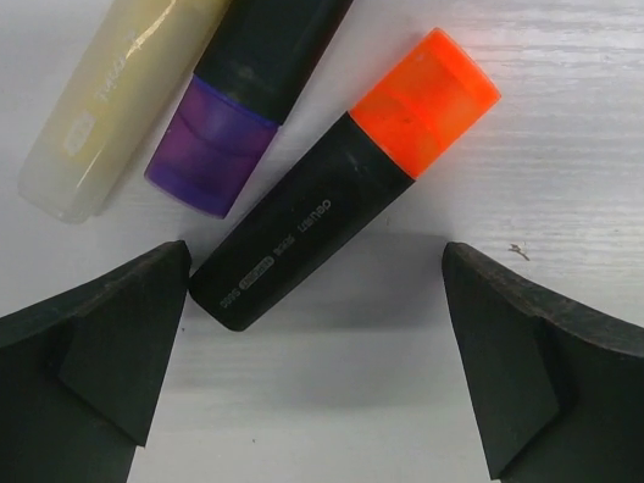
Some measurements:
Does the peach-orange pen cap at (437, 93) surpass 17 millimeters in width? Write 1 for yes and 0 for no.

1

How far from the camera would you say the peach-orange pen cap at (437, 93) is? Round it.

Along the camera's viewing axis, the peach-orange pen cap at (437, 93) is 12 centimeters out.

